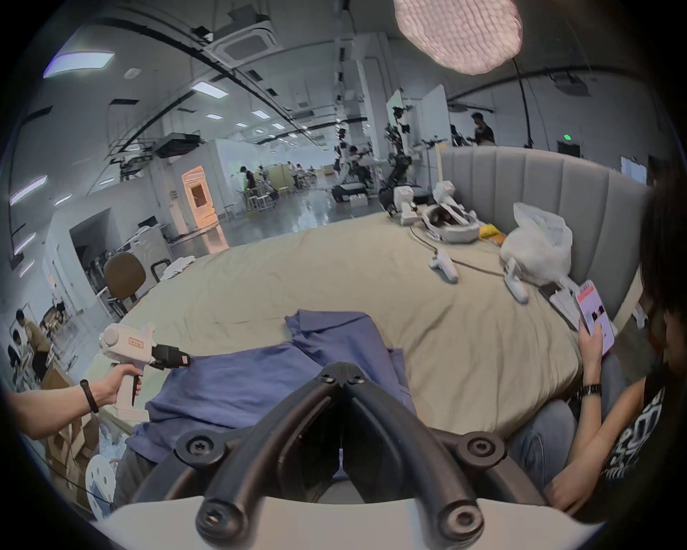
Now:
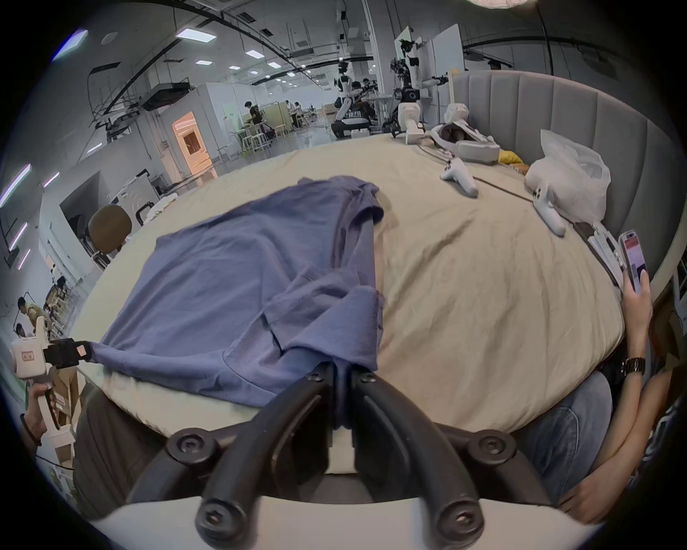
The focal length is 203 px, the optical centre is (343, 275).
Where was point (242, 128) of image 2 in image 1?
[248, 187]
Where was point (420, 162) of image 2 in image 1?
[413, 249]
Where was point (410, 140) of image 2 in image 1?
[405, 223]
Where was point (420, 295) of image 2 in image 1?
[412, 368]
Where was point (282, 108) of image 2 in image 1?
[285, 170]
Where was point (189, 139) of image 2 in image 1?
[196, 192]
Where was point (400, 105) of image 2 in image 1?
[396, 189]
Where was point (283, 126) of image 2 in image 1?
[286, 188]
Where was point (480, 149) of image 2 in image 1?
[462, 232]
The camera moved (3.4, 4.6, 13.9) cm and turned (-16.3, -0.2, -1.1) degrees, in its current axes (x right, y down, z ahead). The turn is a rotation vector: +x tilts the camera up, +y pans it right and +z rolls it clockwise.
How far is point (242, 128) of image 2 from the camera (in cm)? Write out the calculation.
Same point in image 1: (248, 187)
Lens distortion: too large to triangulate
Depth by eye ~ 492.5 cm
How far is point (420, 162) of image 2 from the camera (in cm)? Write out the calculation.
Same point in image 1: (413, 249)
Lens distortion: too large to triangulate
Depth by eye ~ 50.7 cm
